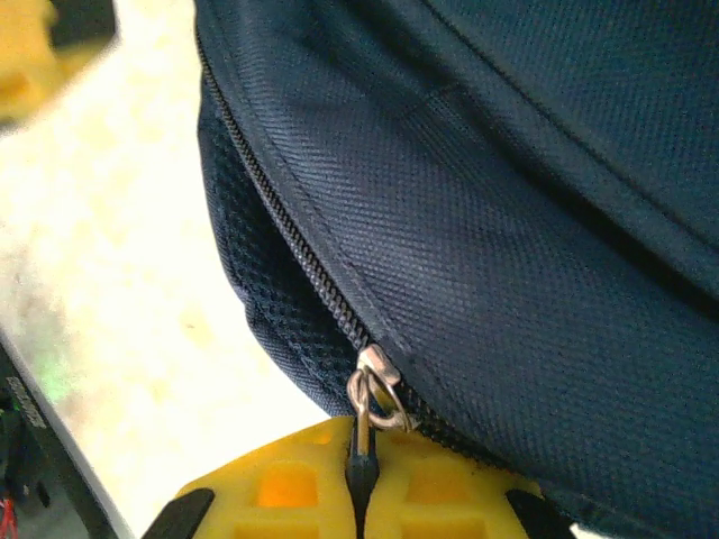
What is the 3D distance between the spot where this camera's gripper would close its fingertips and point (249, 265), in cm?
4.8

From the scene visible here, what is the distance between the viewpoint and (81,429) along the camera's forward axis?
0.234 m

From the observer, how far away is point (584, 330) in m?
0.063

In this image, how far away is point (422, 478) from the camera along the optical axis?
0.068 metres

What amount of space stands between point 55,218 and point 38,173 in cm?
4.3

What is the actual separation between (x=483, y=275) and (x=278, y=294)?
5.3 centimetres

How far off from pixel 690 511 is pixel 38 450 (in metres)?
0.289

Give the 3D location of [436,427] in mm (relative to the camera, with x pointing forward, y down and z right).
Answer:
(73, 25, 13)

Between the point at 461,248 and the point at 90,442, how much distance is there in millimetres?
242

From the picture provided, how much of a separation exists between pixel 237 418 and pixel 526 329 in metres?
0.156

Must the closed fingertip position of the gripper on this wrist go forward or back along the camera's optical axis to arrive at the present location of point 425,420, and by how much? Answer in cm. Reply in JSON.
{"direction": "back", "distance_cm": 2.0}

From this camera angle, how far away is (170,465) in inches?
8.02

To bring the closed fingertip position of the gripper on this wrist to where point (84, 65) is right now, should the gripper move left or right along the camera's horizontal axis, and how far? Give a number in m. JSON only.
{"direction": "left", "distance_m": 0.066}

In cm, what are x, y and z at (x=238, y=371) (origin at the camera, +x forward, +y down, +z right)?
(19.3, 4.2, -5.3)

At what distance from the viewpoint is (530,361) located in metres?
0.065

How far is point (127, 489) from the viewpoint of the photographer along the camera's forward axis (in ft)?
0.700

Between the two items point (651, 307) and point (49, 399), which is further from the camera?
point (49, 399)

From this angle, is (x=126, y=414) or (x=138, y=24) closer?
(x=126, y=414)

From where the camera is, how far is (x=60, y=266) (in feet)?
0.862

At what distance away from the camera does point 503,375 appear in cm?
6.6

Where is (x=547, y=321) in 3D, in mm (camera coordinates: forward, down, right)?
(65, 7, 28)

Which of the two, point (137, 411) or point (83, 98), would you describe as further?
point (83, 98)

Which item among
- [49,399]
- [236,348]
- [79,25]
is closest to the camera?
[79,25]

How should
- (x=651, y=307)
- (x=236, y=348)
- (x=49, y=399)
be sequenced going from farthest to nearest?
(x=49, y=399) → (x=236, y=348) → (x=651, y=307)

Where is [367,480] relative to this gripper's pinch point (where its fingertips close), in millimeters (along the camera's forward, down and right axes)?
(-27, -4, 1)

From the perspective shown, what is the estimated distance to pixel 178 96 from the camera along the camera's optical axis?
9.27 inches

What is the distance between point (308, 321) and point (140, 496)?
171mm
